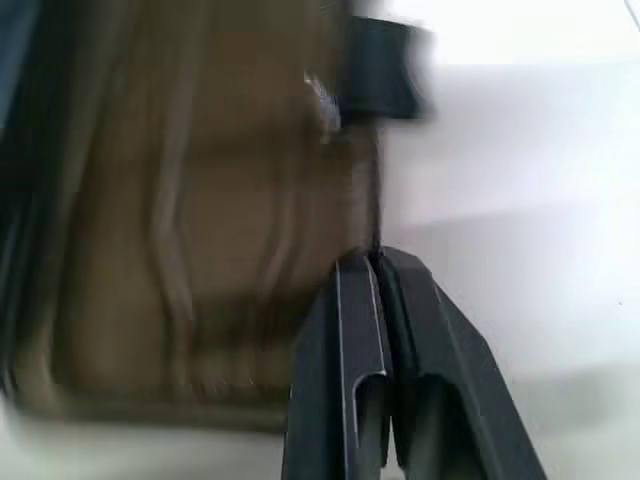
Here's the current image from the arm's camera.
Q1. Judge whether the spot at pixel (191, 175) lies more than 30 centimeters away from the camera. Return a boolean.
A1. false

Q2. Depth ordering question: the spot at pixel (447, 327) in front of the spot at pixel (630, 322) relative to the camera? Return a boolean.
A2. true

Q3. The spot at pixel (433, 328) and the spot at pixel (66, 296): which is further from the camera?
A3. the spot at pixel (66, 296)

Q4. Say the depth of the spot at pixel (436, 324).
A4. 6.5 centimeters

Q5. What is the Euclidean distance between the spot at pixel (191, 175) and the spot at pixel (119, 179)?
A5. 1.9 centimeters

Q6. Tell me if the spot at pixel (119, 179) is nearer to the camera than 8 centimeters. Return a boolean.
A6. false

